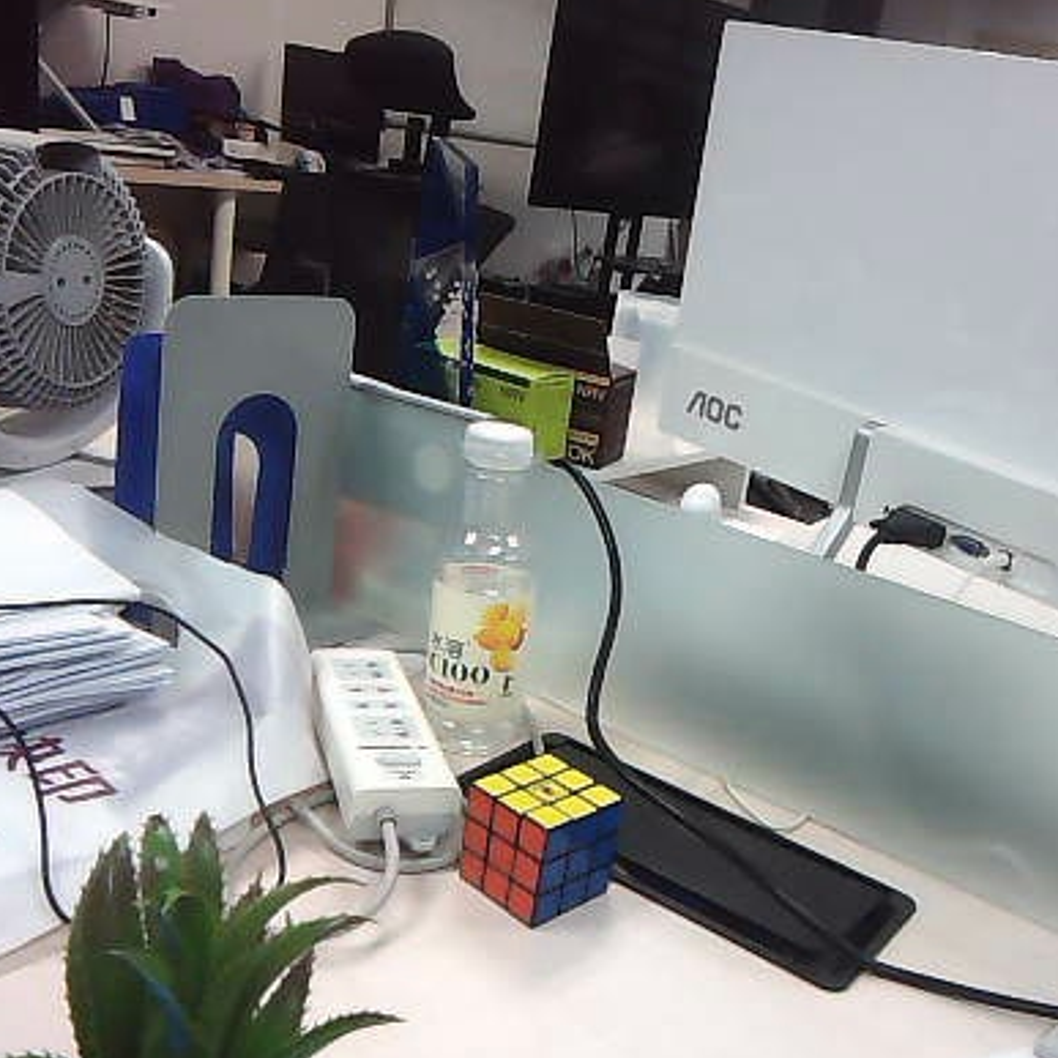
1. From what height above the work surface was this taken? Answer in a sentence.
It's 38.5cm up.
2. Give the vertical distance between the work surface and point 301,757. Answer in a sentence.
Its height is 3.0cm.
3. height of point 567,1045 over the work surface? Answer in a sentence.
It's 0.0cm up.
